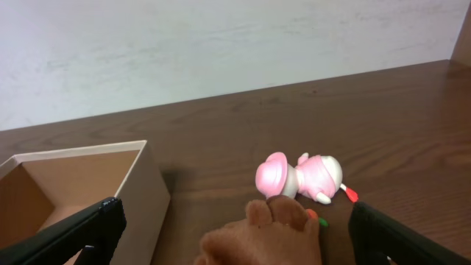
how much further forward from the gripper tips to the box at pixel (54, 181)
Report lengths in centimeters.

19.7 cm ahead.

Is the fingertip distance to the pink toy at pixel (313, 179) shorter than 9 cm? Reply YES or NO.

NO

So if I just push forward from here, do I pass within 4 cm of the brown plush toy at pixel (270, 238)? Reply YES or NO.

NO

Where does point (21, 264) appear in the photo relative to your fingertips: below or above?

In the photo, point (21, 264) is below the fingertips.

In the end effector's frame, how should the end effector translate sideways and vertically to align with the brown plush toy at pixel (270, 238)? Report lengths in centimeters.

You'd move 2.8 cm right and 8.0 cm down.

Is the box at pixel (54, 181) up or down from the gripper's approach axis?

The gripper should go down.

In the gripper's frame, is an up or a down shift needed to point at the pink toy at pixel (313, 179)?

The gripper should go down.

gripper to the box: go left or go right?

That's left.

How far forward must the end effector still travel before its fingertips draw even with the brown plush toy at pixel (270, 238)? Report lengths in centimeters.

Roughly 6.0 cm.

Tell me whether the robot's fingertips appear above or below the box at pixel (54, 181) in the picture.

In the picture, the robot's fingertips are below the box at pixel (54, 181).

